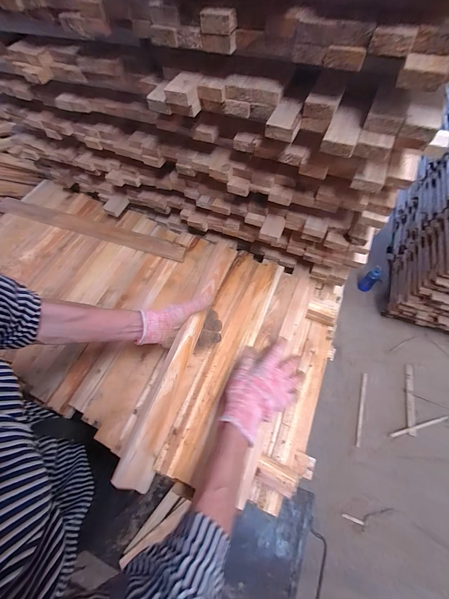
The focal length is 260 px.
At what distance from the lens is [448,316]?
1.839 metres

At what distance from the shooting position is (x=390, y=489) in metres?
1.685

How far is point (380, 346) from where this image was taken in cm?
207.4

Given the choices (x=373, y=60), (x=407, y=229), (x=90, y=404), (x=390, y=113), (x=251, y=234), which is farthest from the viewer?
(x=407, y=229)

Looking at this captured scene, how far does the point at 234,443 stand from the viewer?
0.376m

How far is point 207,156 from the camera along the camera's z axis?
0.510 metres

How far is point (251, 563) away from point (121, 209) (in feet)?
4.277

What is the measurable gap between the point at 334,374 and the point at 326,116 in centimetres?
201.3

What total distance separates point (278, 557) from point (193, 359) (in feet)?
3.165

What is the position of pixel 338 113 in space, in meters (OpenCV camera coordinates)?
(0.164, -0.269, 0.371)

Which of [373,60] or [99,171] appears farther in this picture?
[99,171]

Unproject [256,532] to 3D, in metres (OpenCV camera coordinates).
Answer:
(0.122, 0.892, 1.020)

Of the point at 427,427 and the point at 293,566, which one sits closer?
the point at 293,566

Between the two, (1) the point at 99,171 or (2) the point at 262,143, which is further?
(1) the point at 99,171

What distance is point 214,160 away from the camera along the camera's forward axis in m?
0.507

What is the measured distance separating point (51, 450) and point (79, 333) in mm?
184

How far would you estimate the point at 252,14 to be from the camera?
1.151ft

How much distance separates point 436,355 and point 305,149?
7.523 feet

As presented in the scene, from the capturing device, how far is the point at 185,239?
27.33 inches

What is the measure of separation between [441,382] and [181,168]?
2379 mm

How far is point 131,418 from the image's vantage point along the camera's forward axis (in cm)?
49.8

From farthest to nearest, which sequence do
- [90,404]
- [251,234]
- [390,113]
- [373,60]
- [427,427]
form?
[427,427] → [251,234] → [90,404] → [373,60] → [390,113]

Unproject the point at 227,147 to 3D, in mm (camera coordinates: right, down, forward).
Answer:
(6, -307, 516)
